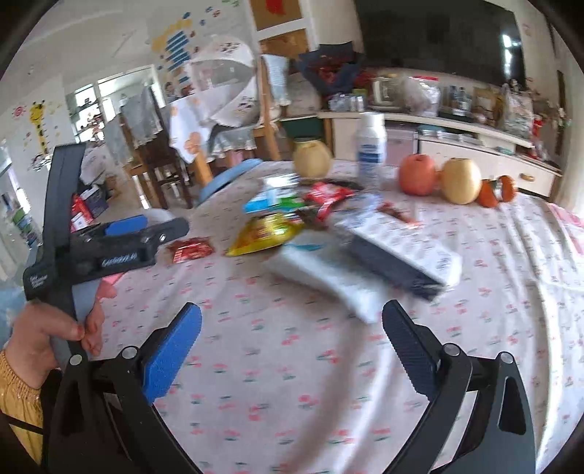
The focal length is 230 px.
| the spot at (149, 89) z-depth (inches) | 34.5 |
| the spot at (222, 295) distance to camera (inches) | 9.7 |
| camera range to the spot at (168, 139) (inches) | 45.1 |
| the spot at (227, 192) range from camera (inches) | 18.6 |
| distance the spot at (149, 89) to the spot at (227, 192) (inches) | 44.0 |
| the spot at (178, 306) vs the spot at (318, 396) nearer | spot at (318, 396) |
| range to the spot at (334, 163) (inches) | 19.8 |
